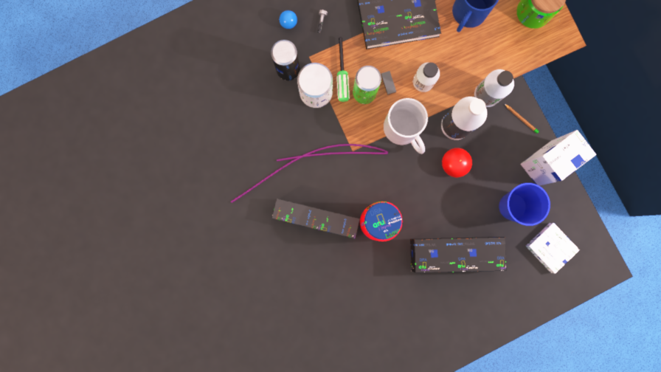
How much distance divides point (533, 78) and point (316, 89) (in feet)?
3.43

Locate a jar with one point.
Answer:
[381, 221]

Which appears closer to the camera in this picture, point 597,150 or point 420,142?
point 420,142

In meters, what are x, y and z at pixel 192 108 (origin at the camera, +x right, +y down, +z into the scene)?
(-0.312, -0.174, 1.358)

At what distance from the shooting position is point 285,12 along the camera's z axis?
1339 mm

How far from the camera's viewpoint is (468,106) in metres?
1.17

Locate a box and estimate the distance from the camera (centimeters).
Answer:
[558, 159], 120.7 centimeters

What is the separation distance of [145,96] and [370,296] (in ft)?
2.21

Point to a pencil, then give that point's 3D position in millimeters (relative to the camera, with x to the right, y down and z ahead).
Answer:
[522,119], at (431, -150, 1351)

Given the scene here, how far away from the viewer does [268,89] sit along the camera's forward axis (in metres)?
1.36

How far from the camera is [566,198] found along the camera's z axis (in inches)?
52.92

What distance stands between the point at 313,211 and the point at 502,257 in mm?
410

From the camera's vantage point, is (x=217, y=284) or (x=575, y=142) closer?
(x=575, y=142)

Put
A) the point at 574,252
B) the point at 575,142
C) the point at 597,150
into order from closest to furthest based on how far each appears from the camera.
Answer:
the point at 575,142 < the point at 574,252 < the point at 597,150

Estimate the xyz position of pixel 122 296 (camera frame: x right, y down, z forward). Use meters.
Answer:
(-0.457, 0.242, 1.325)

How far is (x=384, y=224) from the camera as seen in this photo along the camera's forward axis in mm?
1211

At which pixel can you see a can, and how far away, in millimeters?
(285, 60), 1231 millimeters

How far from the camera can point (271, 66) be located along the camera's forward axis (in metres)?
1.37

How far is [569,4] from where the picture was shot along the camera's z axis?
5.577ft

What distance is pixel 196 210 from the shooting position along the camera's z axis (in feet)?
4.40

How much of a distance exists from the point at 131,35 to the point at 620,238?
160.5cm
